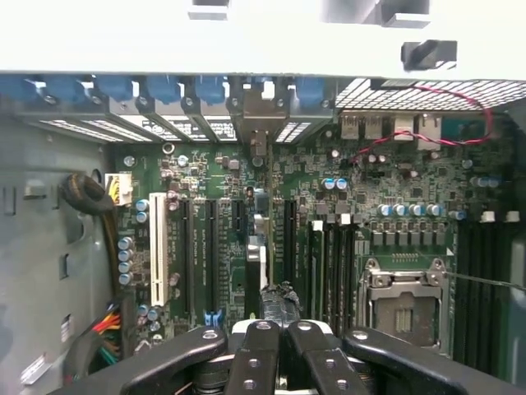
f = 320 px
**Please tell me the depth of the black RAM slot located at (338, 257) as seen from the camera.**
Depth: 25.9 centimeters.

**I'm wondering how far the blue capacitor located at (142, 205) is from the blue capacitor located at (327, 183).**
My estimate is 14.3 centimeters.

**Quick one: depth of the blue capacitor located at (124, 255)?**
Approximately 24.9 centimeters.

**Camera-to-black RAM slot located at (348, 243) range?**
Around 25.8 centimeters.

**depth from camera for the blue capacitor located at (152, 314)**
I'd estimate 25.3 centimeters.

